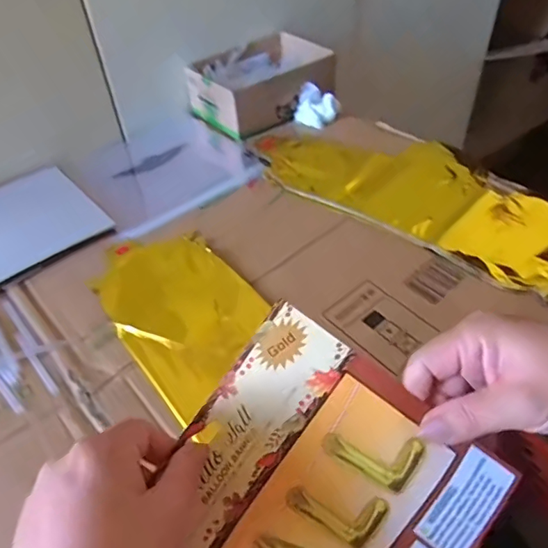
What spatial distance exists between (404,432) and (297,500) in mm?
73

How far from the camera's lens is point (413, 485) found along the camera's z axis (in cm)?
27.5

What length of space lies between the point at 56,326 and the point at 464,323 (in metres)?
0.376

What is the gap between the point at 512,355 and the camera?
0.862 feet

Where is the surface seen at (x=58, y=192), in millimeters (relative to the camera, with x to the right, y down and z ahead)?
(-265, -100, 618)

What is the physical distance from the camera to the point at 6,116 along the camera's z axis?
2.258 ft

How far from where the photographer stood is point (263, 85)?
27.64 inches

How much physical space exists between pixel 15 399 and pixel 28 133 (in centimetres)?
42.5

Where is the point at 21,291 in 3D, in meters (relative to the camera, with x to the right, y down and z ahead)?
(-0.261, 0.018, 0.520)

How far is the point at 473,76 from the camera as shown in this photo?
1.318 m

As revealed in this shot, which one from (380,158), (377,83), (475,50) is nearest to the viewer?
(380,158)

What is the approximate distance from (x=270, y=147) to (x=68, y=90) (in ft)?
0.991

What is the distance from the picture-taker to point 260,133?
715 mm

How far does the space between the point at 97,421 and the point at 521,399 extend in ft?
1.054

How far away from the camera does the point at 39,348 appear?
465mm

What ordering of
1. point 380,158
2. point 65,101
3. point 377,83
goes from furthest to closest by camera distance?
point 377,83 → point 65,101 → point 380,158

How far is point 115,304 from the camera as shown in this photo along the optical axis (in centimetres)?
49.6

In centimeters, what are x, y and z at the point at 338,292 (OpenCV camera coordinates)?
(6.3, 1.8, 49.1)

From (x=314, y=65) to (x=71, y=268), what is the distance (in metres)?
0.437

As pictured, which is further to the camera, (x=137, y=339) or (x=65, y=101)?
(x=65, y=101)

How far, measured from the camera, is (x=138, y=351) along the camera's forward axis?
0.449m

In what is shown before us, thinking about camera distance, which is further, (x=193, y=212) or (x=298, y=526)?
(x=193, y=212)

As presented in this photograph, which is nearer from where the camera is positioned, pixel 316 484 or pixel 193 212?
pixel 316 484
